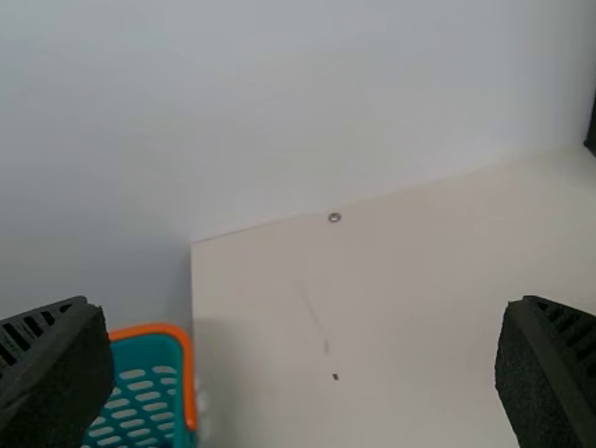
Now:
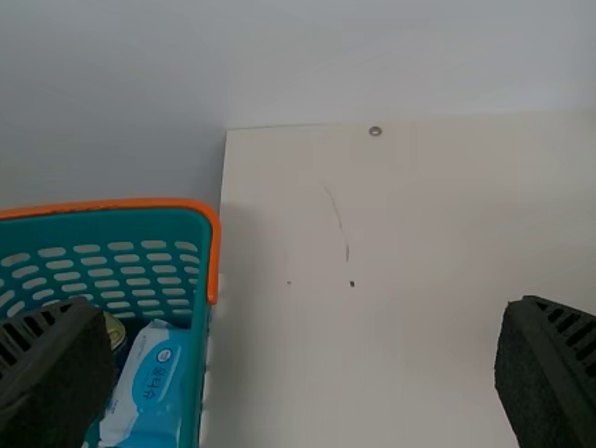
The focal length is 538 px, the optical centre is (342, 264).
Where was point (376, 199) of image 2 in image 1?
[346, 285]
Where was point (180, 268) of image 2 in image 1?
[163, 392]
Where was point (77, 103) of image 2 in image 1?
[39, 249]
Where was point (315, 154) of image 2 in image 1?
[279, 252]
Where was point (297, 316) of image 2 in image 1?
[285, 423]
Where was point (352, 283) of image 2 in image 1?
[335, 376]
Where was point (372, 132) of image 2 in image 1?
[332, 219]
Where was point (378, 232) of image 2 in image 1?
[353, 318]
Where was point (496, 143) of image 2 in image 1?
[453, 205]
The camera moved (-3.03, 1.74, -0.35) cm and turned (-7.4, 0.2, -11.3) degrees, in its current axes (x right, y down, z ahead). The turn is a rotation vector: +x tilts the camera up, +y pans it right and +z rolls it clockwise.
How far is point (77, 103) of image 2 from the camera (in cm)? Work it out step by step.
In image 1: (39, 249)
Lens distortion: small
With the camera's turn undone = (39, 249) rotated by (7.4, -0.2, 11.3) degrees = (47, 118)
Shift in x = 47 − 77 = -30 px
Pixels from centre = 47 − 342 = -295 px
Depth = (focal length × move right − pixels from centre × move ahead) / shift = (538 × (-3.03) − (-295) × (-0.35)) / (-30) = (-1630.14 − 103.25) / (-30) = -1733.39 / (-30) = 57.8 cm
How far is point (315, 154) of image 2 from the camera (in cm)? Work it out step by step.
In image 1: (279, 252)
Lens distortion: small
With the camera's turn undone = (279, 252) rotated by (7.4, -0.2, 11.3) degrees = (287, 170)
Shift in x = 287 − 315 = -28 px
Pixels from centre = 287 − 342 = -55 px
Depth = (focal length × move right − pixels from centre × move ahead) / shift = (538 × (-3.03) − (-55) × (-0.35)) / (-28) = (-1630.14 − 19.25) / (-28) = -1649.39 / (-28) = 58.9 cm
